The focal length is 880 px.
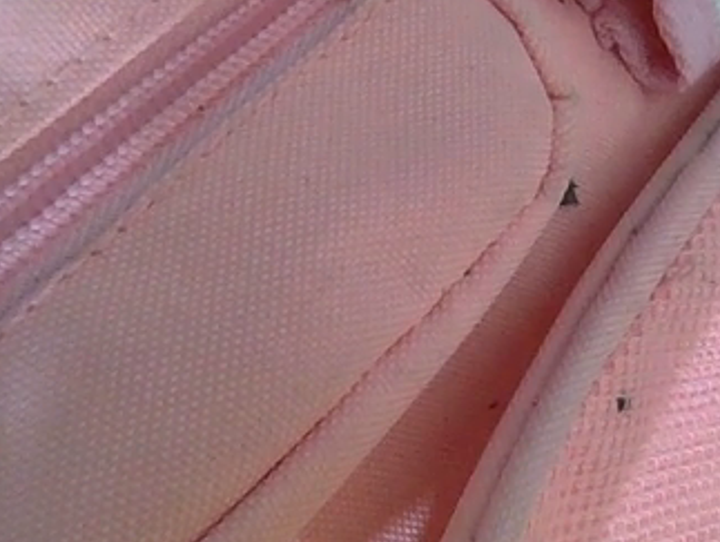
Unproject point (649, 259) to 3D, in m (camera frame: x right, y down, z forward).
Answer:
(0.037, -0.001, 0.111)

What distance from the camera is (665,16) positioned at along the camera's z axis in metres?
0.124

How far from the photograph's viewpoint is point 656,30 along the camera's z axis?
0.129 metres

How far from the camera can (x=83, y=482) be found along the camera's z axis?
0.292ft

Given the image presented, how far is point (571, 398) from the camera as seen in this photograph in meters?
0.099

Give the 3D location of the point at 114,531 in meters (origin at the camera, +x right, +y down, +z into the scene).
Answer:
(-0.025, 0.026, 0.089)

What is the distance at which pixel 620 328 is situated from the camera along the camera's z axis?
0.343 ft

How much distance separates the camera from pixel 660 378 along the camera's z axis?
0.344 feet

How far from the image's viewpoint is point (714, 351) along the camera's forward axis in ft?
0.363

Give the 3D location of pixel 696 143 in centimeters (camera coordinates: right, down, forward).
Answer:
(5.0, -1.9, 12.7)

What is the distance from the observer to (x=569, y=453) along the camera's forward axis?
9.6 cm

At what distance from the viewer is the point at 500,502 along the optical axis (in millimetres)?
91
